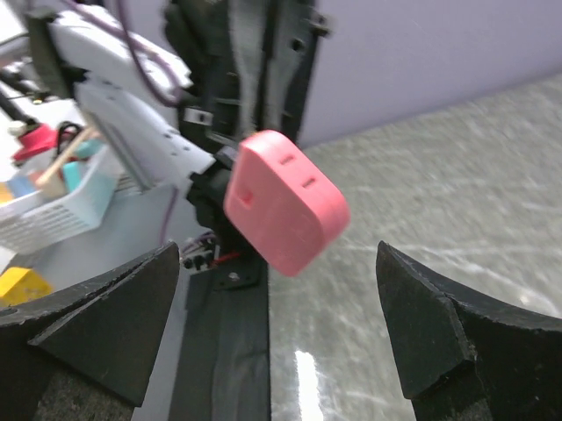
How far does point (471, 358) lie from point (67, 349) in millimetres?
87

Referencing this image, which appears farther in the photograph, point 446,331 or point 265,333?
point 265,333

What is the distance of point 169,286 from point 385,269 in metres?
0.09

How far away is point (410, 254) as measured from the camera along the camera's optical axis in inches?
18.06

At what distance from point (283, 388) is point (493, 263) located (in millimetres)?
287

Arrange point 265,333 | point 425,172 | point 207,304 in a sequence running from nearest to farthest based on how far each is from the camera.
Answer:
point 265,333 → point 207,304 → point 425,172

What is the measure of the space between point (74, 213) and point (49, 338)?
0.73 meters

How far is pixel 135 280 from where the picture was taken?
0.11 metres

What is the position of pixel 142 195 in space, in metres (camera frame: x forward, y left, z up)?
(0.799, 0.335, 0.032)

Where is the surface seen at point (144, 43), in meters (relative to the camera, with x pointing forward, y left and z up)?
(0.379, 0.158, 0.183)

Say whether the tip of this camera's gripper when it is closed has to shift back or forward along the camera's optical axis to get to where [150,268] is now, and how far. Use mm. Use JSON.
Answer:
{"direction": "back", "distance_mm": 27}

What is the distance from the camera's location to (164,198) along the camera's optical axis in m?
0.76

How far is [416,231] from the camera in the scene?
1.591 feet

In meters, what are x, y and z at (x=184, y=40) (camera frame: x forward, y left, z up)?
(0.291, 0.087, 0.142)

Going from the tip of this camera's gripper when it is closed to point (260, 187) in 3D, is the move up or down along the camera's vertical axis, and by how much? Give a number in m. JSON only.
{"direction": "up", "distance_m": 0.028}

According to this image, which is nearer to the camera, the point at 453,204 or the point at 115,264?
the point at 453,204

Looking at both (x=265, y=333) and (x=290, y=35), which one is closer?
(x=290, y=35)

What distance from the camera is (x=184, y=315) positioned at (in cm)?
48.8

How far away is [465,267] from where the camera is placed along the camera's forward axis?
42.0cm

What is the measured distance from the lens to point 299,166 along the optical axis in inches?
5.42

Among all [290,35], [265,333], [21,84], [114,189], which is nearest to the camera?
[290,35]

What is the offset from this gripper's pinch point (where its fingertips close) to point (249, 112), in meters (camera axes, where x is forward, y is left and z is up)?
(0.016, 0.013, 0.064)

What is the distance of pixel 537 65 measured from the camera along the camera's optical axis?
2.329ft

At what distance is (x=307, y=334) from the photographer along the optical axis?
415 millimetres

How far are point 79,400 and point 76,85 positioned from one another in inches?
18.51

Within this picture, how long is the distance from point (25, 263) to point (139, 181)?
289mm

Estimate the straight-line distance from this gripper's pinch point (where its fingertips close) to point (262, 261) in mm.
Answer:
381
